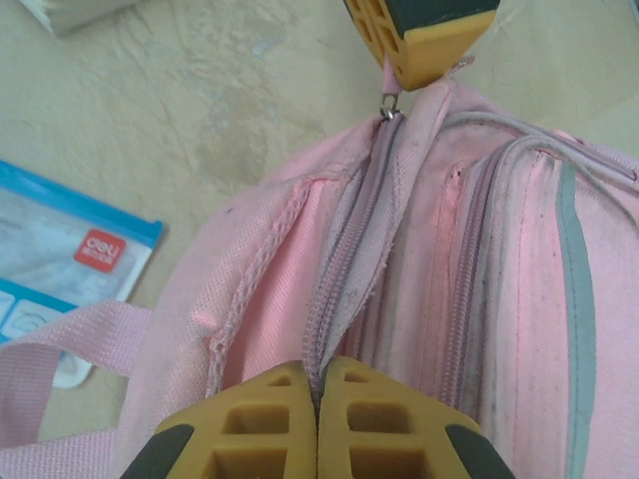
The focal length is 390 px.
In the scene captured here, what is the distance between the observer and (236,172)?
0.235 metres

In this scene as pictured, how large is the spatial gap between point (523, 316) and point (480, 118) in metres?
0.097

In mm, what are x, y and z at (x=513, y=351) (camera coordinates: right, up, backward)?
(66, -39, -132)

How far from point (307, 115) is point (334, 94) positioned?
0.031 meters

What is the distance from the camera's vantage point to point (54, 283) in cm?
18.0

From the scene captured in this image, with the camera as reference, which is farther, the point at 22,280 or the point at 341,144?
the point at 22,280

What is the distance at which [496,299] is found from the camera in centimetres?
13.6

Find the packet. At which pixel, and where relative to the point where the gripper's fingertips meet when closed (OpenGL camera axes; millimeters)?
[70,259], offset (-118, 23, -91)

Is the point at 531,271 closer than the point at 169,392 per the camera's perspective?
No

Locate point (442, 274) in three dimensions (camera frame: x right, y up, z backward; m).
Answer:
(0.046, -0.014, -0.145)

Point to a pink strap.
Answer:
(50, 370)

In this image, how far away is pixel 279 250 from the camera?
109mm

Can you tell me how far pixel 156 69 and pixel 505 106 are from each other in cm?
28.9

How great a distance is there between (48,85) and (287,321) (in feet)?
0.664

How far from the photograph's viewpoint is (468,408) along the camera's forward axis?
12.4cm

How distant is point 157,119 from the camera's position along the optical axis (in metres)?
0.226

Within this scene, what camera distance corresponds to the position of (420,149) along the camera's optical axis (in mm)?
135

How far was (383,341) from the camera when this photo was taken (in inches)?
5.03

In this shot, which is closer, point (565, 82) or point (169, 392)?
point (169, 392)
